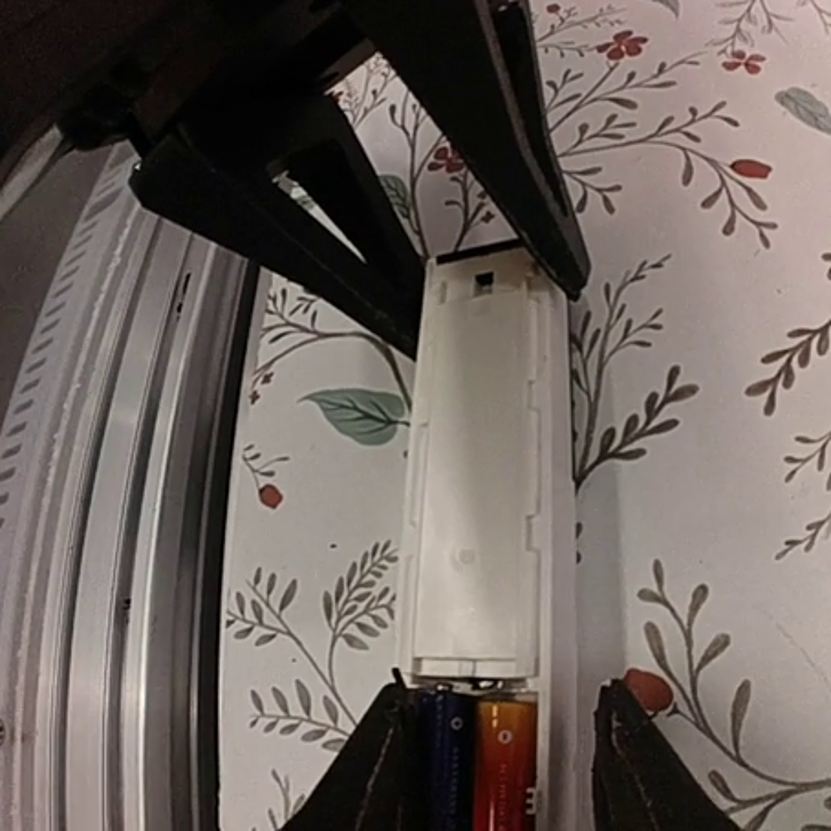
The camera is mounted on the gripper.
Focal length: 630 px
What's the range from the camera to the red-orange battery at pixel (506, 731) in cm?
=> The depth is 8.8 cm.
